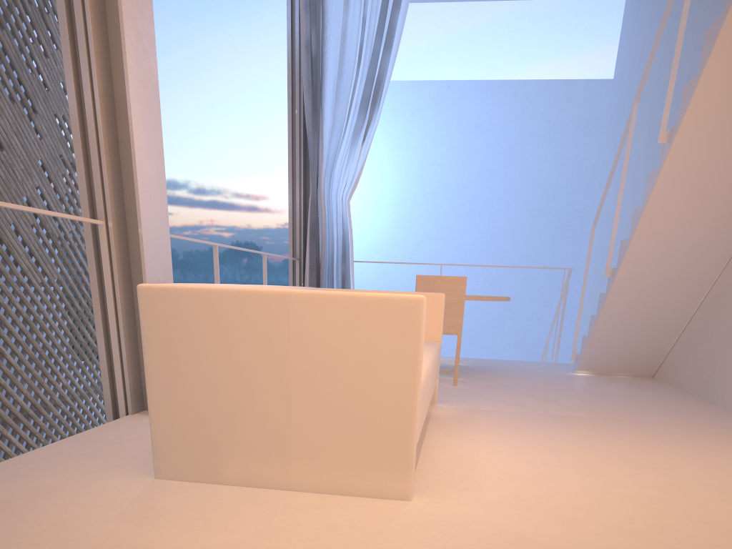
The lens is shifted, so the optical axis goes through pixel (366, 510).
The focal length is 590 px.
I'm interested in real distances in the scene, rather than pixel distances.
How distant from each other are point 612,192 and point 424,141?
208 inches

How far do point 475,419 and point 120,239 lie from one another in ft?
3.52

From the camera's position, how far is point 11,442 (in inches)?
137

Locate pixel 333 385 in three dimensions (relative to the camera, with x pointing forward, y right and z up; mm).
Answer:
(1008, -56, 215)

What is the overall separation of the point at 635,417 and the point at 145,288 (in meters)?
1.51

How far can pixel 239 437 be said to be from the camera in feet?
3.51

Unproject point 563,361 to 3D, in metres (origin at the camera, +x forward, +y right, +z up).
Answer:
(9.01, 3.03, 2.29)

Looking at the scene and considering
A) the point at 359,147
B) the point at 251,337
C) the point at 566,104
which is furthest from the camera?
the point at 566,104

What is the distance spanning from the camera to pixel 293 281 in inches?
128

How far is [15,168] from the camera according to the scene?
336 centimetres

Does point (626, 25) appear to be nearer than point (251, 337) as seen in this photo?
No

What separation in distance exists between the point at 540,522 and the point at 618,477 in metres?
0.37

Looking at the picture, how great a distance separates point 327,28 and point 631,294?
1.99 meters

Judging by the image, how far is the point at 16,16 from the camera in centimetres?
331

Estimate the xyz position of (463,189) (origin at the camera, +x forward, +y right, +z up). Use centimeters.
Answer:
(842, 140, 461)

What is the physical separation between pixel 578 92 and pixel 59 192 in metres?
7.17

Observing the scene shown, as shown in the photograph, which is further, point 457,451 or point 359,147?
point 359,147

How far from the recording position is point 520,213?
8.42 metres

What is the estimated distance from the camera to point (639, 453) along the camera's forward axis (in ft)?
4.75

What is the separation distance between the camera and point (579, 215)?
8.31m

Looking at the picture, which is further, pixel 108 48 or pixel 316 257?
pixel 316 257

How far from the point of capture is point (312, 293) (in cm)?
96

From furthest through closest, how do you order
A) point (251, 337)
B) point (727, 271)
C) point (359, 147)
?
point (359, 147) > point (727, 271) > point (251, 337)
